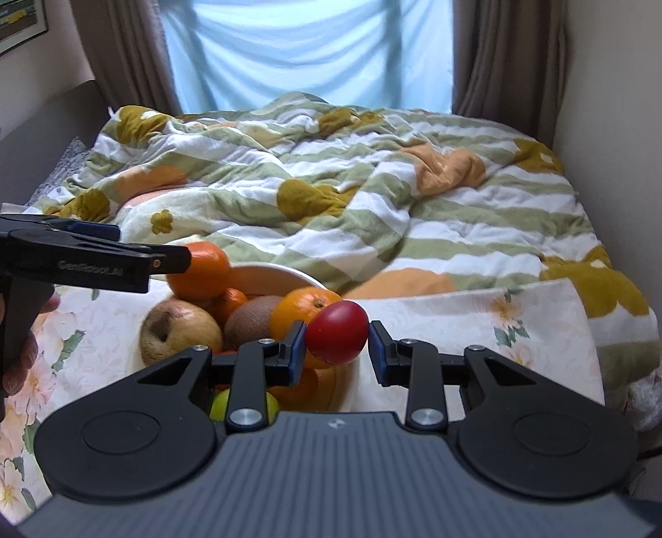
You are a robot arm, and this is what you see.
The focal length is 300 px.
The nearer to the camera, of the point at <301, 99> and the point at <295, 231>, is the point at <295, 231>.
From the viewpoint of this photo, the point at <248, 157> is 79 cm away.
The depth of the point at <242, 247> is 60 cm.
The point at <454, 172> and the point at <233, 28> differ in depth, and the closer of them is the point at <454, 172>.
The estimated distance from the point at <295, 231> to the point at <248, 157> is 32 cm.
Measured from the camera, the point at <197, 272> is 23 cm away.
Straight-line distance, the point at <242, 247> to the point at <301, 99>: 74 cm.
